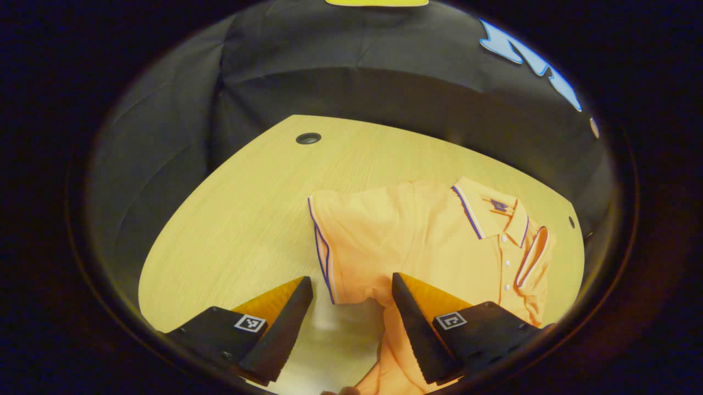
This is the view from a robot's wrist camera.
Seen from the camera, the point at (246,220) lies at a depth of 0.21 meters.
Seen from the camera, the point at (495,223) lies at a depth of 0.22 meters.
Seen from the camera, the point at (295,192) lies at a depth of 0.25 meters.
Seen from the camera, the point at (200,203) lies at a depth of 0.22 meters.
